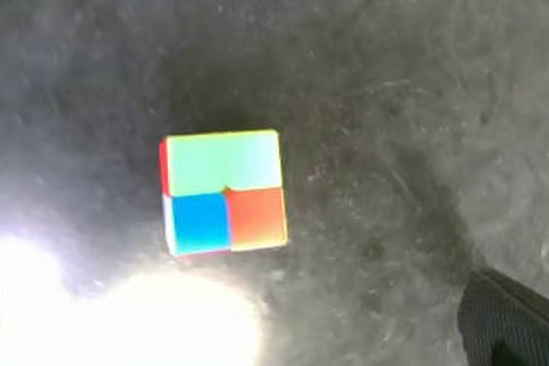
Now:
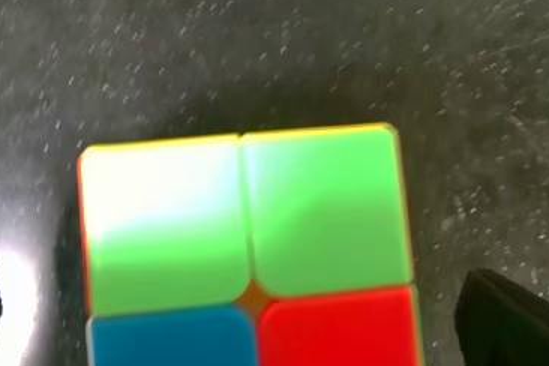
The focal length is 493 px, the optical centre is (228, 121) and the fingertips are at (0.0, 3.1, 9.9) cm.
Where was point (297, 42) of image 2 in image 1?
[242, 90]
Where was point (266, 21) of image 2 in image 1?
[227, 80]
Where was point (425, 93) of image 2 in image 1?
[301, 117]
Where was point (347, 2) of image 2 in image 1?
[266, 72]
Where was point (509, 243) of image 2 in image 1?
[339, 188]
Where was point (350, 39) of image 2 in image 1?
[267, 90]
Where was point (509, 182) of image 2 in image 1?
[340, 159]
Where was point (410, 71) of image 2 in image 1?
[294, 106]
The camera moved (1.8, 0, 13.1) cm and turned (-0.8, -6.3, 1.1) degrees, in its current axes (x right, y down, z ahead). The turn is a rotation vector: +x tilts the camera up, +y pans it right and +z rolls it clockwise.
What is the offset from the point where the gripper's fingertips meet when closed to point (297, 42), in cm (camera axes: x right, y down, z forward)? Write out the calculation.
In image 1: (242, 90)
Lens distortion: small
Without the rotation = (242, 90) rotated by (0.8, 6.3, -1.1) degrees = (296, 82)
Shift in y = 82 - 42 = 40 px
Pixels from centre = 82 - 121 = -39 px
Depth = (focal length * move down - pixels from centre * move ahead) / shift = (493 * 0 - (-39) * 13.1) / 40 = (0 - (-510.9)) / 40 = 510.9 / 40 = 12.8 cm
Right of the camera = (x - centre x) * depth / focal length = (297 - 228) * 12.8 / 493 = 1.8 cm
Down from the camera = (y - centre y) * depth / focal length = (42 - 121) * 12.8 / 493 = -2.1 cm
Offset = (right, down, depth) - fingertips = (1.8, -2.1, 12.8) - (0.0, 3.1, 9.9) = (1.8, -5.2, 2.9) cm
Would closing now pinch that exact spot? no
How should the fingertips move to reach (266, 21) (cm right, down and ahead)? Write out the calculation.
In image 1: (227, 80)
Lens distortion: small
Without the rotation = (227, 80) rotated by (0.8, 6.3, -1.1) degrees = (281, 72)
Shift in y = 72 - 21 = 51 px
Pixels from centre = 72 - 121 = -49 px
Depth = (focal length * move down - pixels from centre * move ahead) / shift = (493 * 0 - (-49) * 13.1) / 51 = (0 - (-641.9)) / 51 = 641.9 / 51 = 12.6 cm
Right of the camera = (x - centre x) * depth / focal length = (266 - 228) * 12.6 / 493 = 1.0 cm
Down from the camera = (y - centre y) * depth / focal length = (21 - 121) * 12.6 / 493 = -2.6 cm
Offset = (right, down, depth) - fingertips = (1.0, -2.6, 12.6) - (0.0, 3.1, 9.9) = (1.0, -5.7, 2.7) cm
Would closing now pinch that exact spot? no
